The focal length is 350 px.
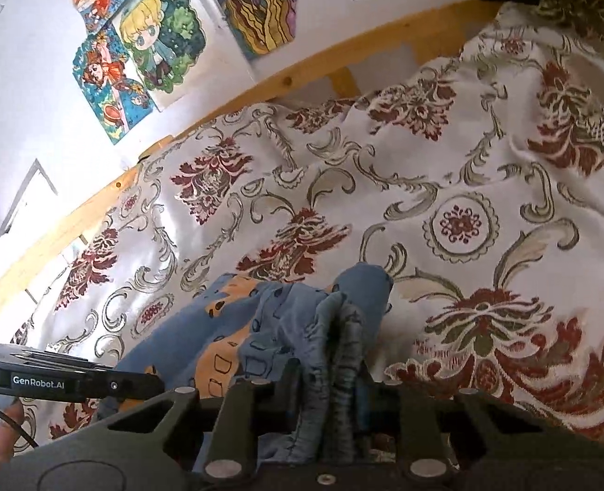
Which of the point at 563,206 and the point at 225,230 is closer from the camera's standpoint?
the point at 563,206

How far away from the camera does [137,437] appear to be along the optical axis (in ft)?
0.20

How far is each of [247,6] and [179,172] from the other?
451 millimetres

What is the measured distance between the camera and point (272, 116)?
0.68m

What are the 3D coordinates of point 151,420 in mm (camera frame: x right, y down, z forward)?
(-39, 42, 74)

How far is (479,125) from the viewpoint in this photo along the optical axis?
1.215 ft

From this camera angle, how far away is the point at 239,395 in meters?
0.08

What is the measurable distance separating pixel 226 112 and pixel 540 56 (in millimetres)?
687

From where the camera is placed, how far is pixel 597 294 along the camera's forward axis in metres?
0.13

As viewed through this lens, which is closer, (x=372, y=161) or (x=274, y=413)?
(x=274, y=413)

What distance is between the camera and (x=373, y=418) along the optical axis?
8.3 centimetres

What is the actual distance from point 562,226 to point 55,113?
57.12 inches

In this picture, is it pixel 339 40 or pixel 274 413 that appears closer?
pixel 274 413

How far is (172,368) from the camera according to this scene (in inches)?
8.75

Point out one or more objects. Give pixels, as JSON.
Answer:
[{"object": "pants", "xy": [239, 322]}]

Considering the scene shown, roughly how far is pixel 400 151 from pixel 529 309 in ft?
0.98

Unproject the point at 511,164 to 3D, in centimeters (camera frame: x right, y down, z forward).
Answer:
(20.2, -8.5, 29.1)

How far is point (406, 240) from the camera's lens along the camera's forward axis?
28.4cm
